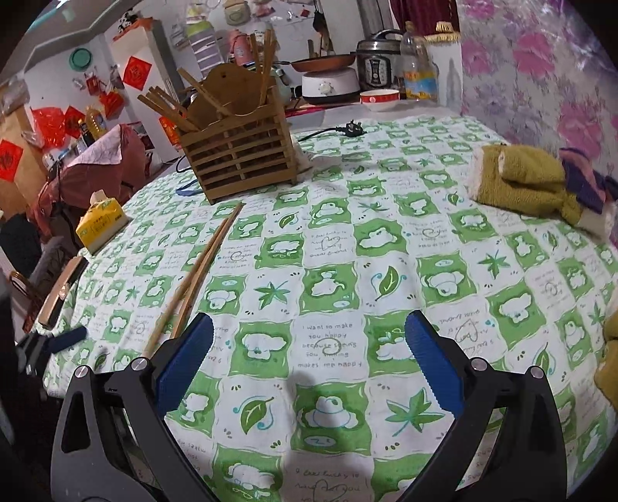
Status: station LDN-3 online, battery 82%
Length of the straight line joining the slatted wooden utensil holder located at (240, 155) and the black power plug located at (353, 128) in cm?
24.5 cm

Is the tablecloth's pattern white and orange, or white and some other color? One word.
Green

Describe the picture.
A gripper's two jaws reach over a table with a green and white patterned cloth, holding a slatted wooden holder, a pair of wooden sticks, folded fabric and kitchen items, with a cluttered room behind.

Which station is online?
The station online is LDN-3.

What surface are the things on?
They are on a table covered with a patterned cloth.

